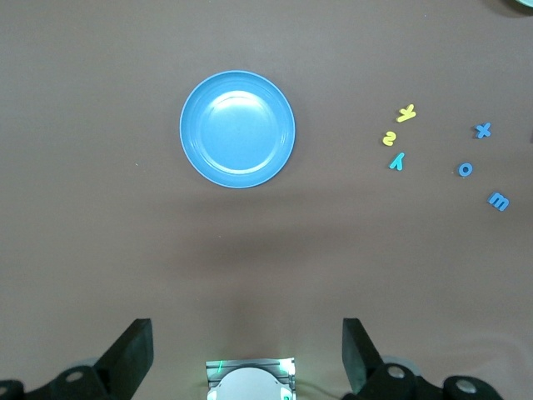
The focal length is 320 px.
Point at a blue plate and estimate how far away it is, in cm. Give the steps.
Location: (237, 131)
Endpoints: (196, 87), (278, 170)
Size in pixels = √((278 − 196)² + (170 − 87)²) = 117 px
Physical size ≈ 19.7 cm
Distance = focal length × physical size / size in pixels = 320 × 19.7 / 117 = 53.9 cm
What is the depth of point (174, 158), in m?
0.587
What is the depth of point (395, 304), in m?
0.676
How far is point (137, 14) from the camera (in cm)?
52.4
